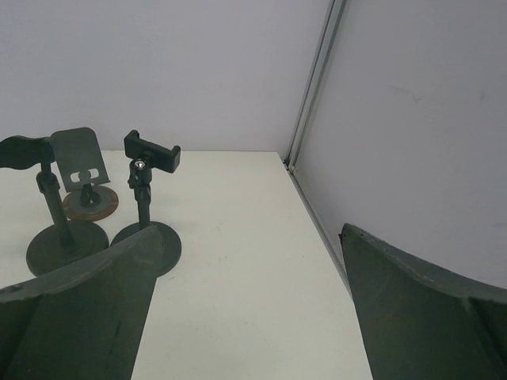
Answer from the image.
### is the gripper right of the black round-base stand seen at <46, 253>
Yes.

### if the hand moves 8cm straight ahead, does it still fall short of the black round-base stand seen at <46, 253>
Yes.

